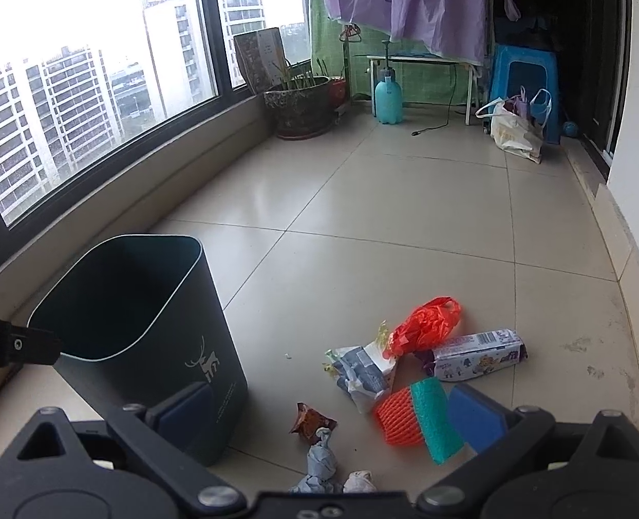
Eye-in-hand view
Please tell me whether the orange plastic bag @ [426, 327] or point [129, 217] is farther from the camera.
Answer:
Point [129, 217].
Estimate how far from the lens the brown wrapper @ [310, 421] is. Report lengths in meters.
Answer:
0.531 m.
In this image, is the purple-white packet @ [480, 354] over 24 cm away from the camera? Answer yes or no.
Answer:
Yes.
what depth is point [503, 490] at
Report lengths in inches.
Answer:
2.0 in.
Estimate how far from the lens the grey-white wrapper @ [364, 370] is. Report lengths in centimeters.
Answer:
56.6 cm.
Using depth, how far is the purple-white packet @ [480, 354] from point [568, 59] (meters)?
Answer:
1.539 m.
